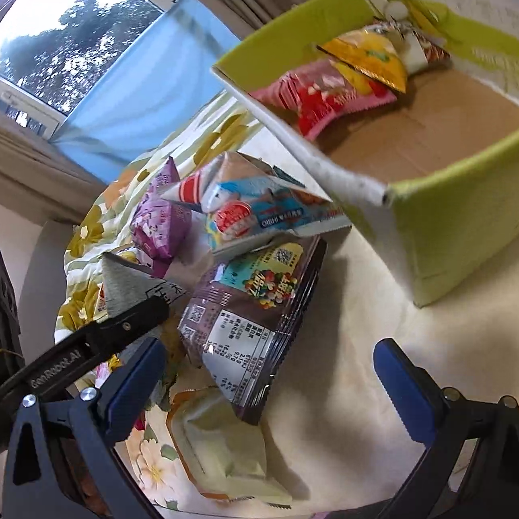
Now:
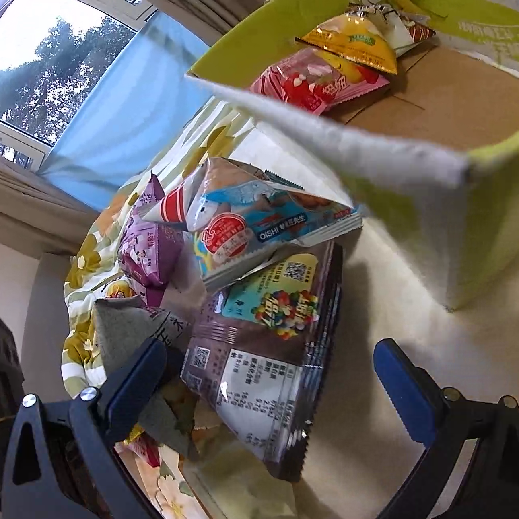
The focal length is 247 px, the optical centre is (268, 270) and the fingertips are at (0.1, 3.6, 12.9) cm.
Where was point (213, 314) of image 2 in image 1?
[212, 281]
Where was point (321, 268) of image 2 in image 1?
[304, 257]
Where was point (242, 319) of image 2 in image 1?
[234, 288]
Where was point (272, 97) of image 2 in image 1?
[288, 100]
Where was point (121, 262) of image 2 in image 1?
[133, 234]
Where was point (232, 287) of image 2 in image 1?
[231, 261]
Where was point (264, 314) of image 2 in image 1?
[252, 286]
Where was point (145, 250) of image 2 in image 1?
[157, 225]
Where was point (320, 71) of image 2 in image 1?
[333, 82]
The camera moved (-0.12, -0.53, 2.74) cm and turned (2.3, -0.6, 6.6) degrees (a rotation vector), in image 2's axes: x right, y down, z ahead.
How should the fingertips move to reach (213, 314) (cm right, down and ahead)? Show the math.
Same point in image 1: (212, 281)
Lens distortion: small
Corrected for the turn = (212, 281) rotated by (-2.3, 0.6, -6.6) degrees = (217, 297)
Parallax in y = 297 - 314 = -17 px
Pixels from centre = 297 - 270 = 27 px
Depth = (focal length * move down - pixels from centre * move ahead) / parallax = (247 * (-0.53) - 27 * 2.74) / (-17) = (-130.91 - 73.98) / (-17) = -204.89 / (-17) = 12.1 cm
Right of the camera = (x - centre x) * depth / focal length = (213 - 268) * 12.1 / 247 = -2.7 cm
Down from the camera = (y - centre y) * depth / focal length = (314 - 270) * 12.1 / 247 = 2.2 cm
From the fingertips = (right, down, depth) - fingertips = (-2.7, 2.2, 12.1) - (0.1, 3.6, 12.9) = (-2.8, -1.4, -0.8) cm
Between the fingers? maybe
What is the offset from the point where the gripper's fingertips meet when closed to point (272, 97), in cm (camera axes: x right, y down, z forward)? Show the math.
Same point in image 1: (288, 100)
Lens distortion: significant, but it mostly cancels in the depth
Corrected for the turn = (288, 100) rotated by (-2.3, 0.6, -6.6) degrees = (271, 113)
Parallax in y = 113 - 97 = 16 px
Pixels from centre = 113 - 270 = -157 px
Depth = (focal length * move down - pixels from centre * move ahead) / parallax = (247 * (-0.53) - (-157) * 2.74) / 16 = (-130.91 - (-430.18)) / 16 = 299.27 / 16 = 18.7 cm
Right of the camera ~ 0.4 cm
Down from the camera ~ -16.0 cm
From the fingertips = (right, down, depth) - fingertips = (0.4, -16.0, 18.7) - (0.1, 3.6, 12.9) = (0.3, -19.6, 5.8) cm
Between the fingers? no
